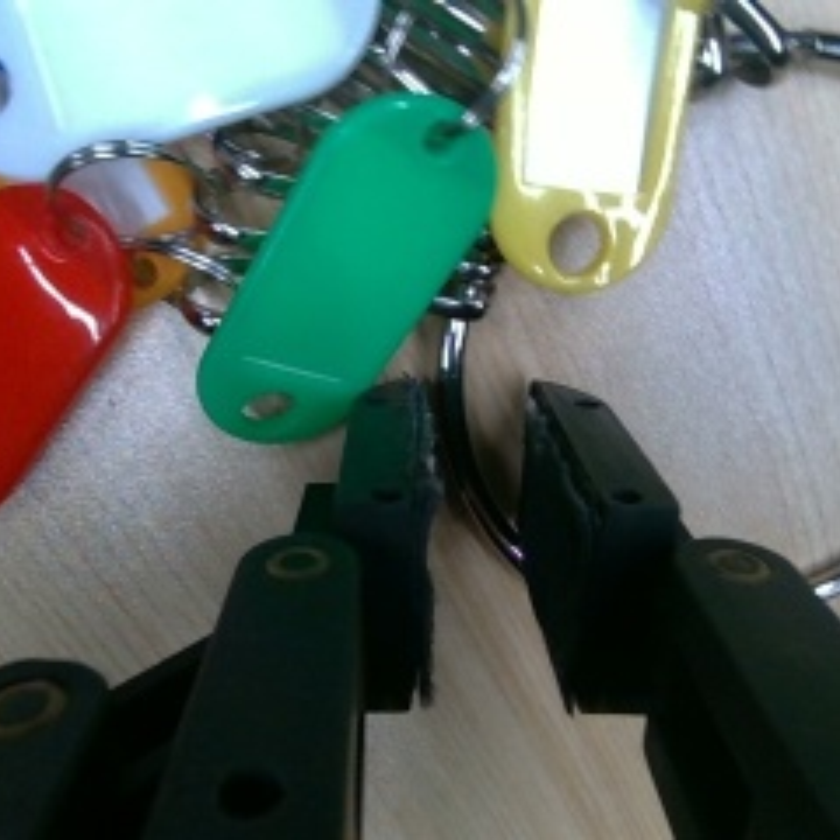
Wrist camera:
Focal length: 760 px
Suppose two copies of the red tag at (19, 316) slid sideways at the same speed in opposite directions. Which way, right or left, is the one that exits the photo first going? -> Left.
Is the list [the yellow tag at (600, 92), the white tag at (54, 75)] already sorted by image x from smallest to largest, with x growing rightward? -> No.
In the camera's view, should the gripper head right or left to get from the yellow tag at (600, 92) to the green tag at (383, 215)? -> Left.
Would shifting the green tag at (383, 215) to the right, in the camera's view, reduce its clearance from the red tag at (19, 316)? -> No.
If the items were numbered upward starting from the bottom of the picture, which of the white tag at (54, 75) or the red tag at (19, 316) gets the smaller number? -> The red tag.
